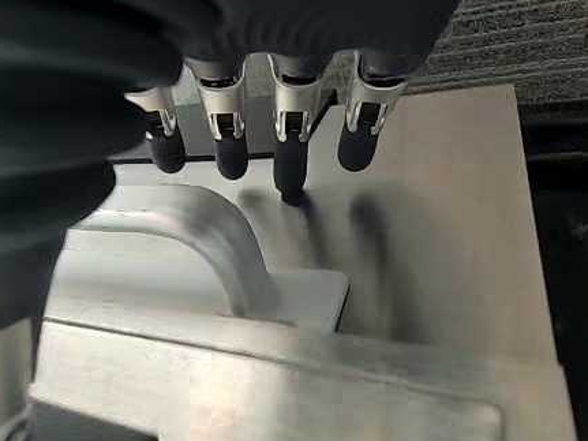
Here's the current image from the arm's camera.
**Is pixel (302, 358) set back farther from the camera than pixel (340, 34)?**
Yes.

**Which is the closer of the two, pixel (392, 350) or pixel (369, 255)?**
Pixel (392, 350).

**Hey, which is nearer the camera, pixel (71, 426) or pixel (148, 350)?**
Pixel (71, 426).

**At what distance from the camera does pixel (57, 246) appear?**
5.9 centimetres.

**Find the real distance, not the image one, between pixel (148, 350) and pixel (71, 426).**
3.9 centimetres.

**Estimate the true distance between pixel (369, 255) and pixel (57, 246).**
11.8 centimetres.

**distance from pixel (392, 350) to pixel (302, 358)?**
2.8 centimetres.

